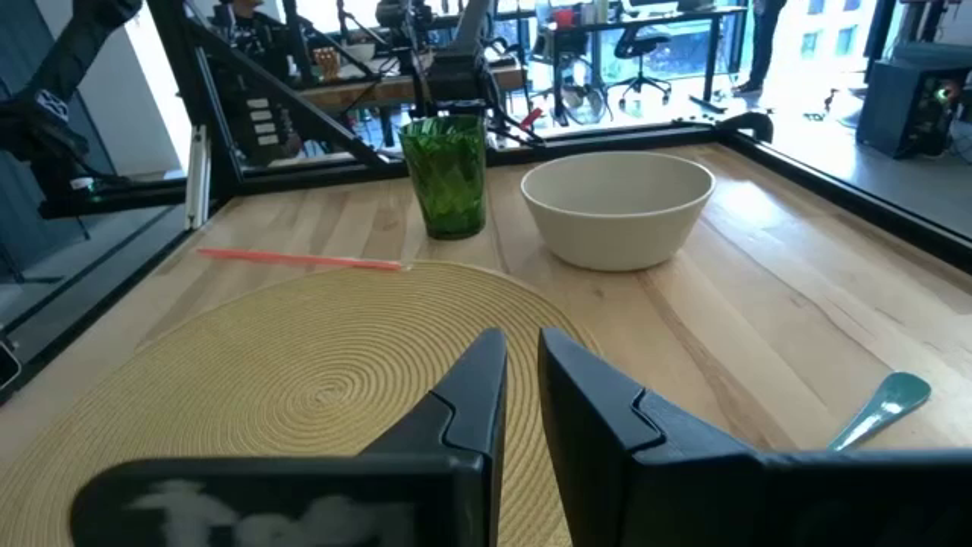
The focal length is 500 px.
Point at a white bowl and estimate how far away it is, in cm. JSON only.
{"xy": [615, 202], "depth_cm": 51.3}
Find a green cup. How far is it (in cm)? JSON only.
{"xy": [444, 142], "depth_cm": 45.8}
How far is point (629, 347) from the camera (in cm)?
34.0
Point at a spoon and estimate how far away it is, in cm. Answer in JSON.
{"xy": [902, 392], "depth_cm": 28.0}
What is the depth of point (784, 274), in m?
0.399
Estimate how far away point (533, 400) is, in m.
0.302
